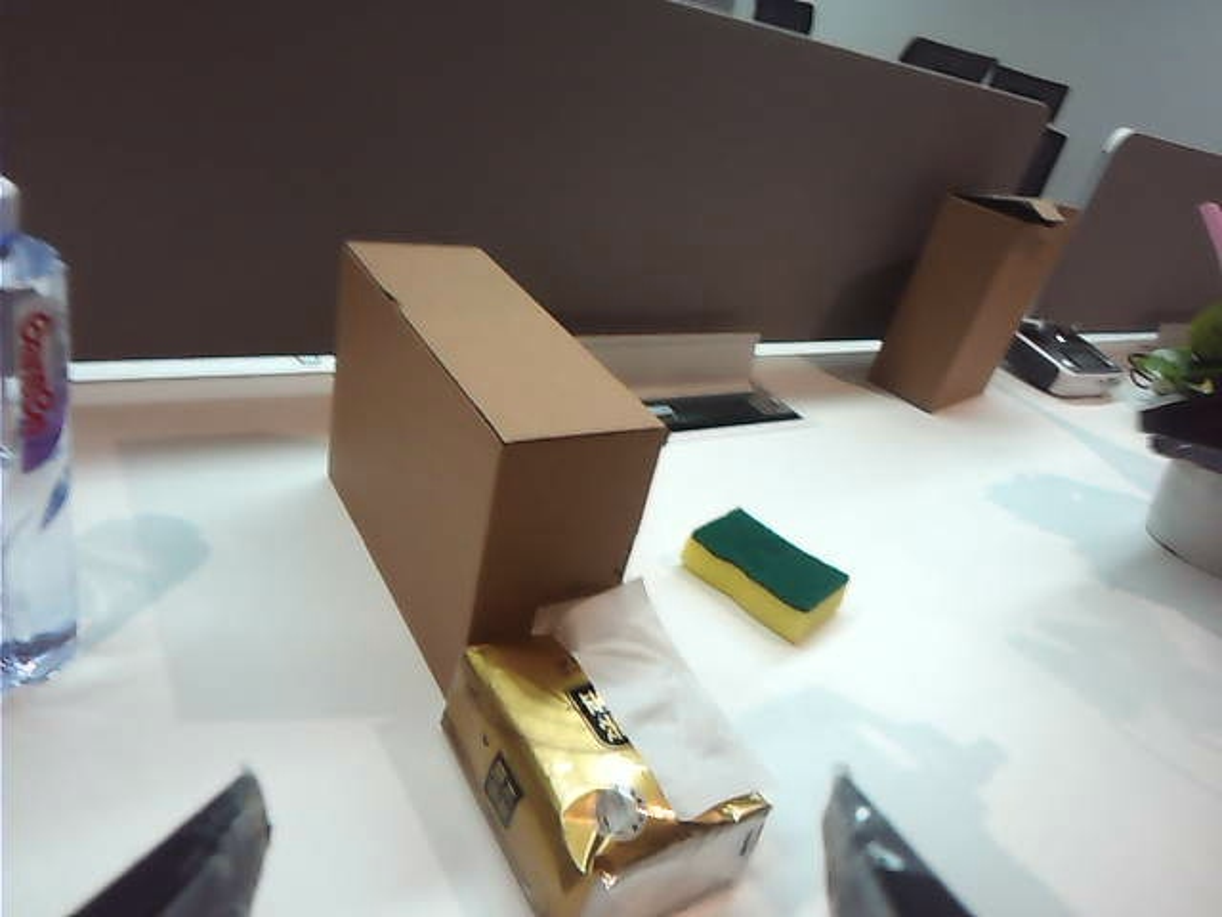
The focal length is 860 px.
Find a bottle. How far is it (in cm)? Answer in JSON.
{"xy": [35, 440], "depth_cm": 35.3}
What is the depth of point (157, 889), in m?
0.078
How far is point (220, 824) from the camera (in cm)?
8.6
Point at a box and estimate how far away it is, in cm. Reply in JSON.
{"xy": [480, 440], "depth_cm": 39.5}
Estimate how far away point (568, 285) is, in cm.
81.8
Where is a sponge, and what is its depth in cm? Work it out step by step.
Location: (768, 570)
Endpoints: (694, 531), (830, 616)
Size in the image = sqrt((830 - 694)^2 + (616 - 531)^2) = 160 px
Physical size: about 11.2 cm
Depth = focal length * physical size / size in the image = 860 * 11.2 / 160 = 60.2 cm
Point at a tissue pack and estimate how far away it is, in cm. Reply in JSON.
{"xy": [594, 784], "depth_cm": 37.1}
